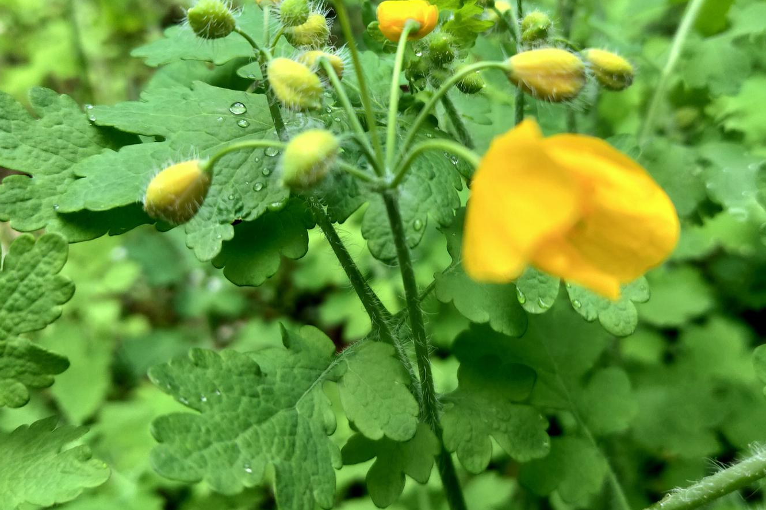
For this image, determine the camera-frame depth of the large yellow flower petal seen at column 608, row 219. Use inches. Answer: about 3.8 in
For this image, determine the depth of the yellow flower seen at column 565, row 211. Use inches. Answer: about 3.6 in
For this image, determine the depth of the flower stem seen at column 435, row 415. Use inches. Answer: about 5.0 in
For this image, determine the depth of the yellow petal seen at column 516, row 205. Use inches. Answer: about 3.6 in
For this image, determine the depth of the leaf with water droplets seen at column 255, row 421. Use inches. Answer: about 4.4 in
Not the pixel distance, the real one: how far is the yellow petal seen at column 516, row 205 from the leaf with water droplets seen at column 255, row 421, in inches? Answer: about 1.8 in
